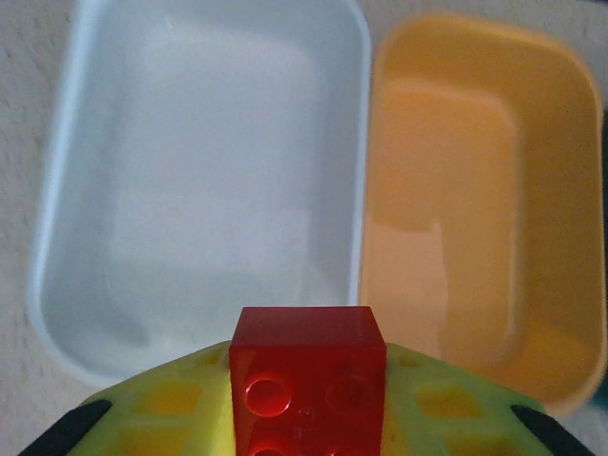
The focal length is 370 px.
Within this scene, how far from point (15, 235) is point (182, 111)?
0.133m

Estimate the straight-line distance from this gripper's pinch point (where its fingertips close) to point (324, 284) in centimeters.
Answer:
16.7

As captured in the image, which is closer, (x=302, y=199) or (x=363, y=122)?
(x=363, y=122)

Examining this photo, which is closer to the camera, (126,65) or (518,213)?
(126,65)

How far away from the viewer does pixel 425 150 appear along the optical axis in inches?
11.30

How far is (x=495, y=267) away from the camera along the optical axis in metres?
0.286

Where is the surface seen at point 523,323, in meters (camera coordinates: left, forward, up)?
(-0.167, 0.278, -0.073)

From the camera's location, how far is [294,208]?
0.266m

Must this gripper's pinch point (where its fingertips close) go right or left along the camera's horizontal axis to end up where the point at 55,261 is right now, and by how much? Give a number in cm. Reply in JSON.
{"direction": "left", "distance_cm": 12.7}

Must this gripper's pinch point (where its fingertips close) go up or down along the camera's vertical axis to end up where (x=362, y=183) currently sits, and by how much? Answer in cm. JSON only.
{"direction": "up", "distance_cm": 5.9}

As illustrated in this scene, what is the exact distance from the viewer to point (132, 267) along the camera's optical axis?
24.1 centimetres

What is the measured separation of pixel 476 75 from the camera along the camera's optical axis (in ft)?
0.916

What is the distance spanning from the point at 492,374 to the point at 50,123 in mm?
353

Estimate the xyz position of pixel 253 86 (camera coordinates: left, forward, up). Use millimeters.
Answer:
(37, 267, 102)

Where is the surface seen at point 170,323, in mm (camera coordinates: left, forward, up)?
(88, 242, -63)

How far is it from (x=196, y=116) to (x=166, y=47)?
2.02 inches

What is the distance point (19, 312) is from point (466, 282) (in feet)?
1.003

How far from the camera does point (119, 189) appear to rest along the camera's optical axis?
24.4 centimetres

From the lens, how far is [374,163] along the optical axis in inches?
10.91

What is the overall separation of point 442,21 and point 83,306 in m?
0.275

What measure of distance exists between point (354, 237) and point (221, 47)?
172 mm

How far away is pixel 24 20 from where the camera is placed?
247 mm

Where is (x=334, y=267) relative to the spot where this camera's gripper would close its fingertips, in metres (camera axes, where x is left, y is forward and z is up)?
(-0.017, 0.128, 0.010)

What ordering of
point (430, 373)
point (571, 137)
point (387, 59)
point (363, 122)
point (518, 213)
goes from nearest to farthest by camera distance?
point (430, 373) < point (363, 122) < point (387, 59) < point (571, 137) < point (518, 213)

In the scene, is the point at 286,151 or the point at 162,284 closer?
the point at 162,284

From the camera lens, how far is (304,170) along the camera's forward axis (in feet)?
0.886

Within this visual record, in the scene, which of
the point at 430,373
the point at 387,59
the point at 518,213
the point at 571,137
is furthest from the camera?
the point at 518,213
